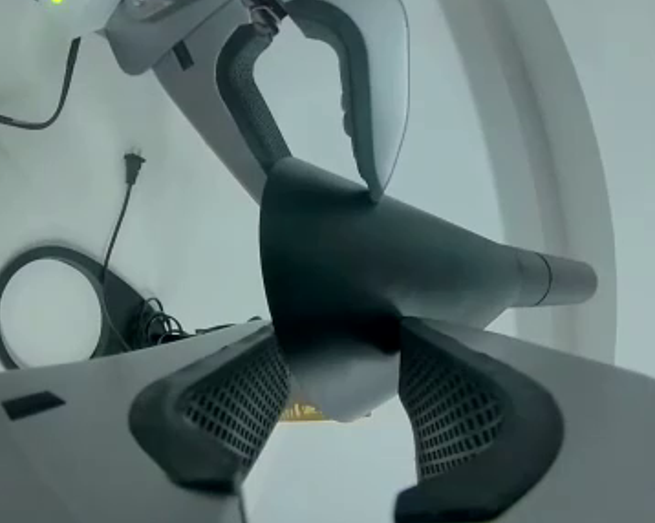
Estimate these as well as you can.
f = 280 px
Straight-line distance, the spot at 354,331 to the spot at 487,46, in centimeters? 68 cm
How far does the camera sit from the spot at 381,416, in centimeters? 68 cm
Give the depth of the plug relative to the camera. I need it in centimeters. 30 cm
